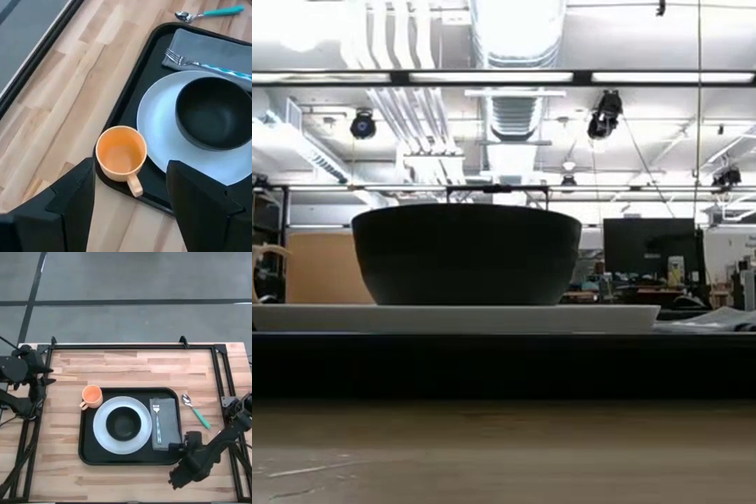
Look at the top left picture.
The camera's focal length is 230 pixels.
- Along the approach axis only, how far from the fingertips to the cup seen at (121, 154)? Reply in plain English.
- Ignoring sideways offset, the cup seen at (121, 154) is ahead of the fingertips along the gripper's axis by 312mm.
